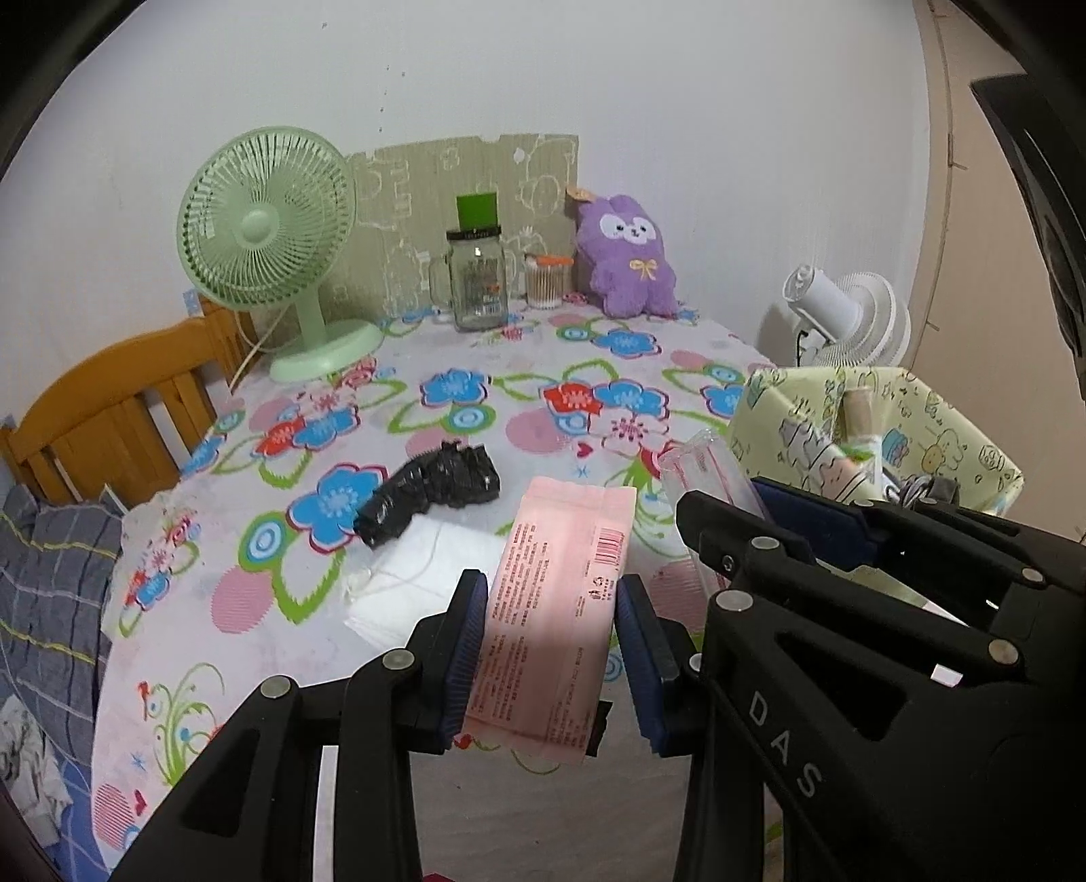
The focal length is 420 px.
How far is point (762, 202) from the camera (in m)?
0.621
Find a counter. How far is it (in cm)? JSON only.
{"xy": [476, 401], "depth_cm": 39.0}
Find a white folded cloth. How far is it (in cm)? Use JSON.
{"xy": [415, 577], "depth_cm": 20.7}
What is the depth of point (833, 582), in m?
0.066
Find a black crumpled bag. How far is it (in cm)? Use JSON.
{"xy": [435, 492], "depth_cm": 26.9}
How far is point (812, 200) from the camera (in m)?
0.625
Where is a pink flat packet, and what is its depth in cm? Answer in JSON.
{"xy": [557, 611], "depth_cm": 11.6}
